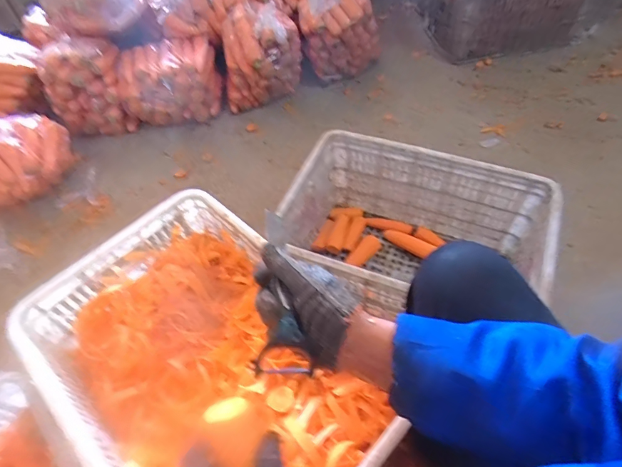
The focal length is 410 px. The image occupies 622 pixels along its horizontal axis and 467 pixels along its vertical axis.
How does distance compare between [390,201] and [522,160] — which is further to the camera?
[522,160]

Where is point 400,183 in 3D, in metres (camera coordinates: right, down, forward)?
(0.227, -0.125, 1.041)

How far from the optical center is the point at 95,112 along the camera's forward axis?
1.493 m

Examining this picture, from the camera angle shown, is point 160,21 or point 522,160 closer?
point 522,160

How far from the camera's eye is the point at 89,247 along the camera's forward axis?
1.337 meters

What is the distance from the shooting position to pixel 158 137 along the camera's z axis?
1566mm

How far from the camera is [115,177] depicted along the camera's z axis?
1.446m

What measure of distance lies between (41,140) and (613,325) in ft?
5.617

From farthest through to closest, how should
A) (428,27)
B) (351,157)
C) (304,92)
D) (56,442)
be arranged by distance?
(428,27), (304,92), (351,157), (56,442)

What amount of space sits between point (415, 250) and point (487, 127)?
0.609 metres

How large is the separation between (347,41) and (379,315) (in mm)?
1053

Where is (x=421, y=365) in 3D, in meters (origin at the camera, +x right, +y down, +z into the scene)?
(0.100, 0.119, 0.371)

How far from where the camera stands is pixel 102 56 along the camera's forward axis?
57.56 inches

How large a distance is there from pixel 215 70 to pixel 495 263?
4.429 feet

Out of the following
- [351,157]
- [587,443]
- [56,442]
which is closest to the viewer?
[587,443]

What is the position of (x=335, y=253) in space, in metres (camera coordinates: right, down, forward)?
(0.066, 0.055, 1.104)

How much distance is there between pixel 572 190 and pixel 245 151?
108.7 centimetres

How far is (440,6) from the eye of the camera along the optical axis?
2.018 m

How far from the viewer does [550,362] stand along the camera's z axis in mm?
344

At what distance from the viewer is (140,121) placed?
153.3cm

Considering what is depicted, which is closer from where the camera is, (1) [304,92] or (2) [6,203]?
(2) [6,203]

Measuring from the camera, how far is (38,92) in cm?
150.6

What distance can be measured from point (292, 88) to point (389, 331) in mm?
1343
